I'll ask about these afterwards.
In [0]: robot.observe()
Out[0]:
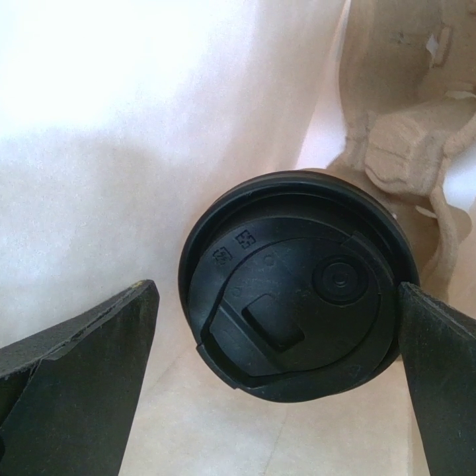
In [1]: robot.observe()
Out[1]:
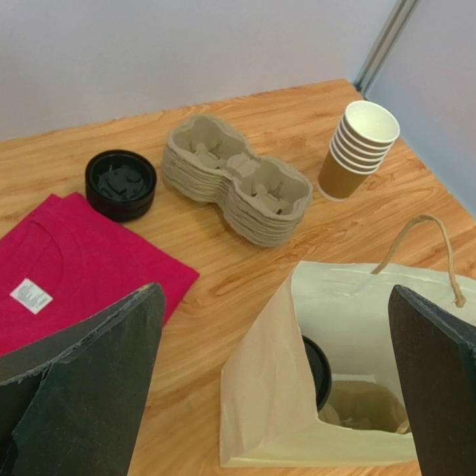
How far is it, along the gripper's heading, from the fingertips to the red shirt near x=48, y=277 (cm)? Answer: Approximately 20.6 centimeters.
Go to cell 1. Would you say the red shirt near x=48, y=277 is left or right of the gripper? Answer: The red shirt near x=48, y=277? left.
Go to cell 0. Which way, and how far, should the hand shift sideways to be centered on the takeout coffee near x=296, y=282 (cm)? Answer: My estimate is 0.7 centimeters right.
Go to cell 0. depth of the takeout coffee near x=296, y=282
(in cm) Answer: About 14.7 centimeters.
